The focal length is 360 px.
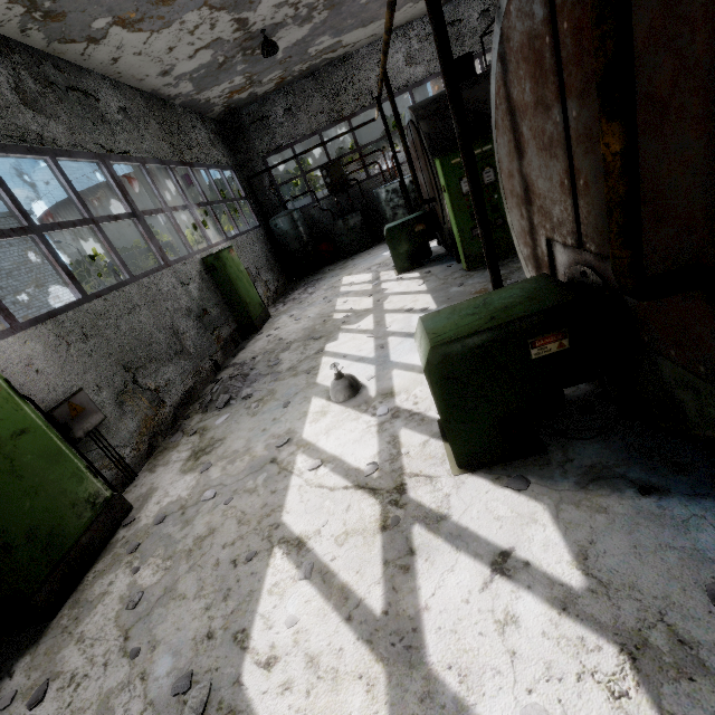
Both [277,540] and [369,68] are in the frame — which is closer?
[277,540]

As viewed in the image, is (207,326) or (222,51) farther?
(222,51)

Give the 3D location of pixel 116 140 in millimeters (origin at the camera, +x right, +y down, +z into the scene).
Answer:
(-5382, -4858, 7992)

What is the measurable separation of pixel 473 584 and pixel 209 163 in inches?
563

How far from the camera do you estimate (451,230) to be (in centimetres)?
867

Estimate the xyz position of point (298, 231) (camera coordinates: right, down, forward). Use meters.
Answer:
(-2.52, -5.39, 15.34)

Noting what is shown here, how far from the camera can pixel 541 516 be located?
2693mm

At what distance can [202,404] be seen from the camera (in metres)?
7.05

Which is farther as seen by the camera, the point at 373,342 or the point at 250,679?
the point at 373,342

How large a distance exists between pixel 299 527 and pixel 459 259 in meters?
7.61

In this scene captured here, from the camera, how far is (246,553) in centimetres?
347

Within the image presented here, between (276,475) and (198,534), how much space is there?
3.34 feet

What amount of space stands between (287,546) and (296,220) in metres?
14.2

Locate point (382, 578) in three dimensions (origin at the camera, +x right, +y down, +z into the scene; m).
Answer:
(0.19, 1.70, 2.75)

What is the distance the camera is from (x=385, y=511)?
129 inches

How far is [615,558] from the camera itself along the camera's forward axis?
229 cm

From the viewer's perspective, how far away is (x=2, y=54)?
5.89 metres

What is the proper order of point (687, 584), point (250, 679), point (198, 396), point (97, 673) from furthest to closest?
point (198, 396) → point (97, 673) → point (250, 679) → point (687, 584)

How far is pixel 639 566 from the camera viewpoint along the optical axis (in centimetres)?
220

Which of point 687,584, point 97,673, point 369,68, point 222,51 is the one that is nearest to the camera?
point 687,584

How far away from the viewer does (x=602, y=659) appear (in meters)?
1.91

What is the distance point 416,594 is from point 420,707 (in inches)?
23.8

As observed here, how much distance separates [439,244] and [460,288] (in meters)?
4.65
